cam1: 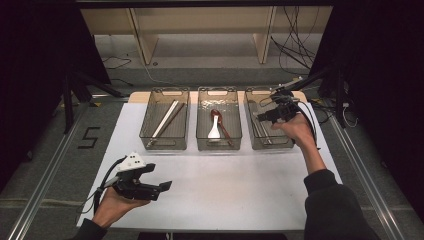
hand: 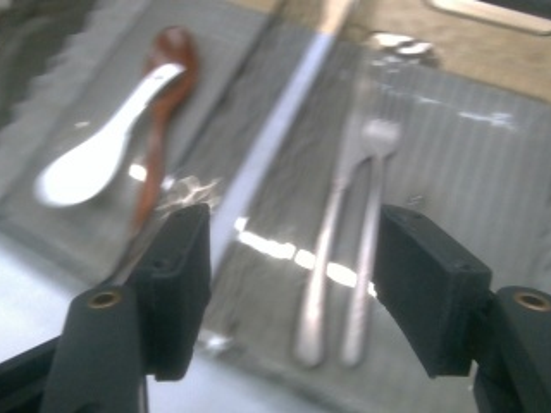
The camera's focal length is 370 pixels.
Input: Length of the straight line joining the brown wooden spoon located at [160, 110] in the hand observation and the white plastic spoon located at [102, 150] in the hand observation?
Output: Approximately 4.9 centimetres.
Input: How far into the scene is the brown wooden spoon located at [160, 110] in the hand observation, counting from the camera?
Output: Approximately 26.2 centimetres.
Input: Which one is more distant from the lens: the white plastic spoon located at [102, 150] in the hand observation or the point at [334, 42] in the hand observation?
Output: The point at [334, 42] in the hand observation.
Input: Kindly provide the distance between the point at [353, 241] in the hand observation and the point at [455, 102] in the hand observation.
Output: Approximately 12.5 centimetres.
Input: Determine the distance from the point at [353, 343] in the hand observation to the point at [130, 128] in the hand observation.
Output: Approximately 20.3 centimetres.
